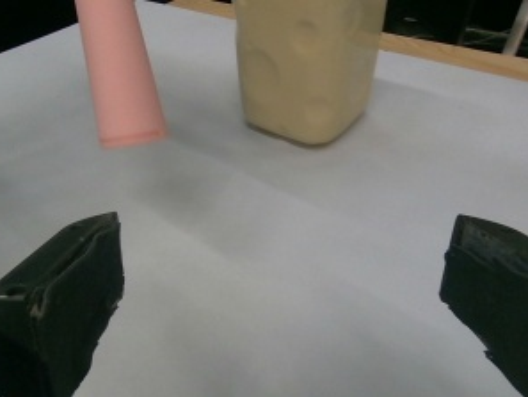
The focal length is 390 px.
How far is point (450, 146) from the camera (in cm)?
27.3
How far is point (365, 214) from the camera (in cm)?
23.3
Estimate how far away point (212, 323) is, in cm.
19.0
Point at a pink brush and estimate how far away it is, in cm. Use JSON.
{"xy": [125, 89], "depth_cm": 15.3}
